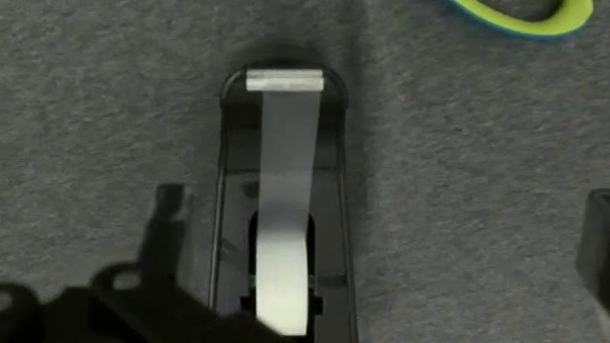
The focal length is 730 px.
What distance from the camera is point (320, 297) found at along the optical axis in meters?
0.28

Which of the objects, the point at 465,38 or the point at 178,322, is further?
the point at 465,38

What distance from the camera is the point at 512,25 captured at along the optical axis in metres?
0.29

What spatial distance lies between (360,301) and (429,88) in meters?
0.11

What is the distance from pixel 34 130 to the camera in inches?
12.21

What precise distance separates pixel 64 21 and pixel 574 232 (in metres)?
0.24

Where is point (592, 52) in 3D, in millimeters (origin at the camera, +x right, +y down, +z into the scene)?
(117, -49, 303)

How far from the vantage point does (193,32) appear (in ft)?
0.96

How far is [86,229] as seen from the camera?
0.33 m

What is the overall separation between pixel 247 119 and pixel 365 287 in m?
0.14

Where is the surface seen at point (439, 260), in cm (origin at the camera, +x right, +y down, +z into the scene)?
(6.2, 4.1, 34.5)

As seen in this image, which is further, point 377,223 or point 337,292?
point 377,223

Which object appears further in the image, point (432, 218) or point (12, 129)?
point (432, 218)

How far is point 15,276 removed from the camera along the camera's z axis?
34.4 cm

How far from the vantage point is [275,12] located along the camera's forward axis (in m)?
0.29

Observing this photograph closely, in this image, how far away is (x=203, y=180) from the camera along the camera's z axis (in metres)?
0.32

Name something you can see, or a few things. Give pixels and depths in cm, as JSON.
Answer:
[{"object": "tape dispenser", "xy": [331, 221], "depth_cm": 27.8}]

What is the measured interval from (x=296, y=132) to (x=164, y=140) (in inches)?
3.60
